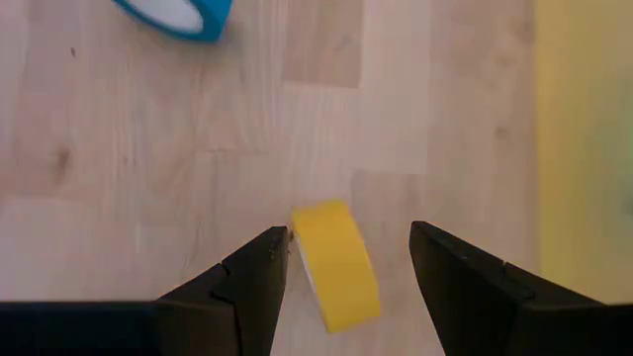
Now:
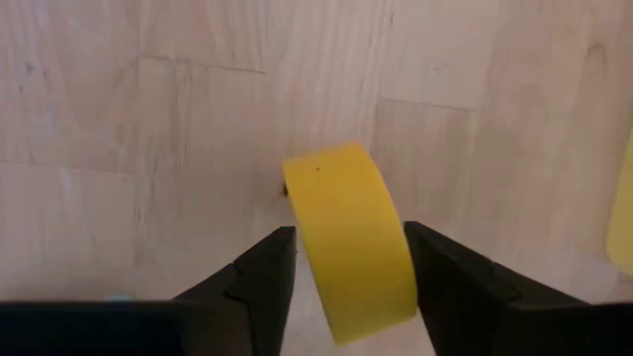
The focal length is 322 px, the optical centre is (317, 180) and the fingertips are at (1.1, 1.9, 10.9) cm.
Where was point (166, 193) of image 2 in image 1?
[206, 241]
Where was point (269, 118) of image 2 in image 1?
[278, 187]
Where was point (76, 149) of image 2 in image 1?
[148, 212]
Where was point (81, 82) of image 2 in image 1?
[156, 168]
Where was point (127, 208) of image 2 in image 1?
[178, 253]
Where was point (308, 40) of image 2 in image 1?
[303, 136]
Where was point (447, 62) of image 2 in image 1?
[397, 144]
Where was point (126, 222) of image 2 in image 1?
[177, 263]
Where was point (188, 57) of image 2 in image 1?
[225, 150]
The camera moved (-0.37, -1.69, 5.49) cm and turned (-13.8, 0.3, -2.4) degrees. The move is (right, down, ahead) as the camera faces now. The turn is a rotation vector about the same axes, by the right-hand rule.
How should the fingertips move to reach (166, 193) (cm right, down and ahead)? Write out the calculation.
Match in image 1: (206, 241)
Lens distortion: small
Without the rotation = (206, 241) rotated by (13.8, -0.3, 2.4) degrees = (205, 158)
Disparity in x = 205 - 166 = 39 px
Pixels from centre = 205 - 317 = -112 px
Depth = (focal length × move right - pixels from centre × move ahead) / disparity = (322 × (-0.37) - (-112) × 5.49) / 39 = (-119.14 - (-614.88)) / 39 = 495.74 / 39 = 12.7 cm
Right of the camera = (x - centre x) × depth / focal length = (166 - 317) × 12.7 / 322 = -6.0 cm
Down from the camera = (y - centre y) × depth / focal length = (193 - 180) × 12.7 / 322 = 0.5 cm
From the fingertips = (right, down, depth) - fingertips = (-6.0, 0.5, 12.7) - (1.1, 1.9, 10.9) = (-7.1, -1.4, 1.8) cm
Between the fingers? no
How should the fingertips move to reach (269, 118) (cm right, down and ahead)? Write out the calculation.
Match in image 1: (278, 187)
Lens distortion: small
Without the rotation = (278, 187) rotated by (13.8, -0.3, 2.4) degrees = (277, 107)
Disparity in y = 107 - 118 = -11 px
Pixels from centre = 107 - 180 = -73 px
Depth = (focal length × move down - pixels from centre × move ahead) / disparity = (322 × (-1.69) - (-73) × 5.49) / (-11) = (-544.18 - (-400.77)) / (-11) = -143.41 / (-11) = 13.0 cm
Right of the camera = (x - centre x) × depth / focal length = (269 - 317) × 13.0 / 322 = -1.9 cm
Down from the camera = (y - centre y) × depth / focal length = (118 - 180) × 13.0 / 322 = -2.5 cm
From the fingertips = (right, down, depth) - fingertips = (-1.9, -2.5, 13.0) - (1.1, 1.9, 10.9) = (-3.0, -4.4, 2.1) cm
Between the fingers? no
